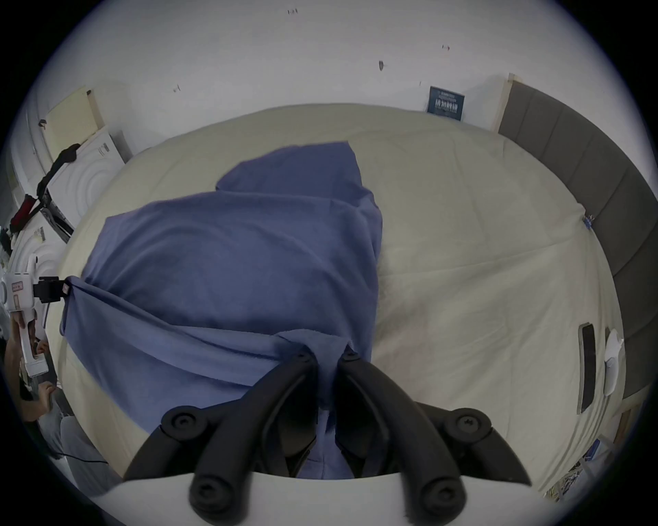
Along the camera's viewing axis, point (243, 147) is 37.0 centimetres out.
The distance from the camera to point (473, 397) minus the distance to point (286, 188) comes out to -11.2 centimetres.
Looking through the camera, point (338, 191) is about 21.6 centimetres away.
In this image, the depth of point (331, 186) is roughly 22.0 centimetres.
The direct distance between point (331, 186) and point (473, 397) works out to 26.5 centimetres.
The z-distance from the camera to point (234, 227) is 20.6 centimetres.
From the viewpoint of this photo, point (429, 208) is 22.6 centimetres away.
